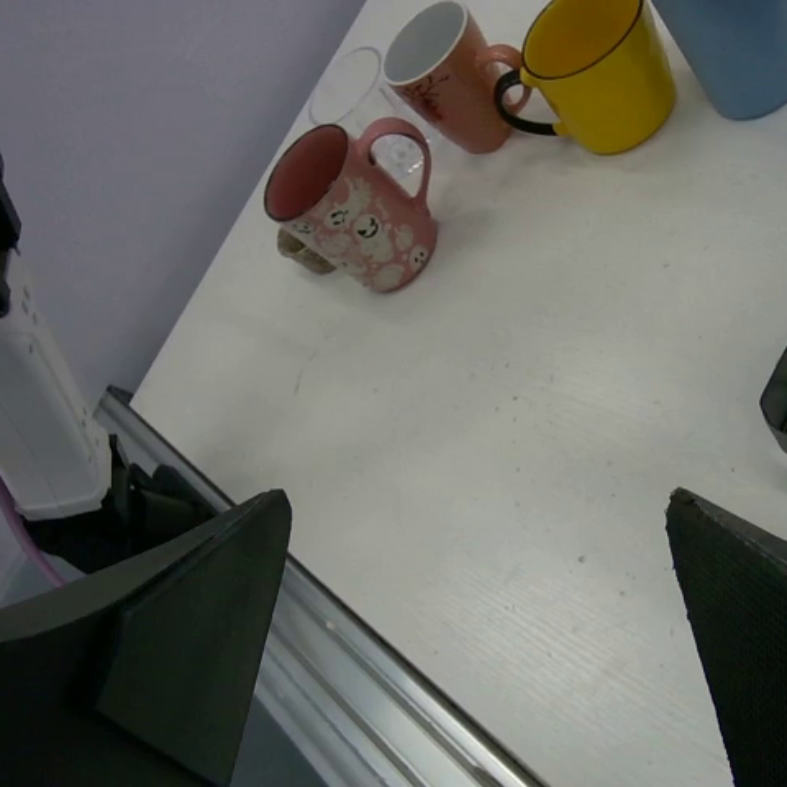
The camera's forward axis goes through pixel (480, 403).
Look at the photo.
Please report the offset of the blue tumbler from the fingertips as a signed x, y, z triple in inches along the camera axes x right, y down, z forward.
6.1, -8.9, 8.8
